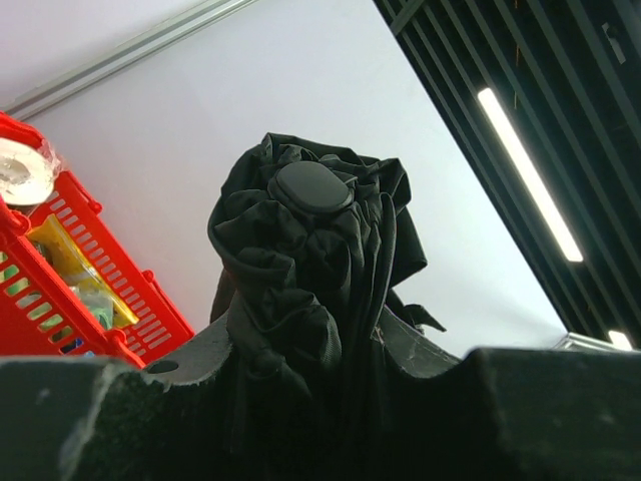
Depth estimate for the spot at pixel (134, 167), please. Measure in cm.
About 69.9 centimetres from the camera.
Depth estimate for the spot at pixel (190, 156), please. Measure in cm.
About 72.3 centimetres from the camera.
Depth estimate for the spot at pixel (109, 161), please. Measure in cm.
About 68.8 centimetres from the camera.
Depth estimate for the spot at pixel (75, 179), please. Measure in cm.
About 63.6 centimetres from the camera.
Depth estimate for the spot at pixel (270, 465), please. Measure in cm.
About 9.1 centimetres from the camera.
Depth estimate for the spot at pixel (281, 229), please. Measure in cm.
About 9.7 centimetres from the camera.
